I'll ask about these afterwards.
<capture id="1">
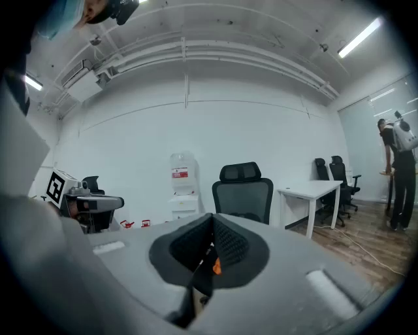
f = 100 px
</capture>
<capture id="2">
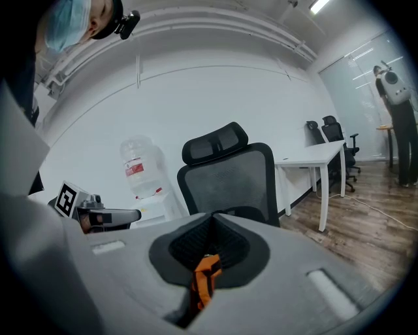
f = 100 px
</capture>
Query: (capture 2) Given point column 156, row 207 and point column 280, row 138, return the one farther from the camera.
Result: point column 280, row 138
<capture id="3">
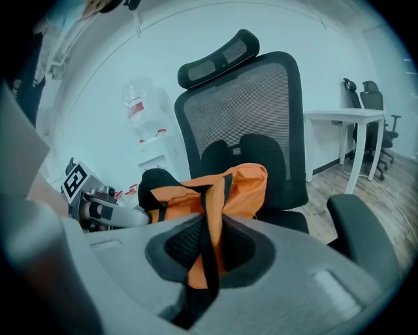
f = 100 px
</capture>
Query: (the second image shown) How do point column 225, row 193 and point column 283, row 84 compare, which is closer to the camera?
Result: point column 225, row 193
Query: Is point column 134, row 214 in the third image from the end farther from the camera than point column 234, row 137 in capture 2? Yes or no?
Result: yes
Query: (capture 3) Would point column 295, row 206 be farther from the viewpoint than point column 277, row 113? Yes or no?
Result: yes
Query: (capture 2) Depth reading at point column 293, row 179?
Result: 1.12 metres
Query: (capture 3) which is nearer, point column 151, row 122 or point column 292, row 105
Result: point column 292, row 105
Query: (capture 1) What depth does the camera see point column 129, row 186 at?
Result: 1.16 metres
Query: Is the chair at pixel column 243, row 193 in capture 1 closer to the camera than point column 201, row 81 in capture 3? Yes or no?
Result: no
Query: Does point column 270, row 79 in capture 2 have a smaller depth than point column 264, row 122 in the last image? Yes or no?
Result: no
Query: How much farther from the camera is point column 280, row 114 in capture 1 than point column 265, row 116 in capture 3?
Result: 1.19 metres
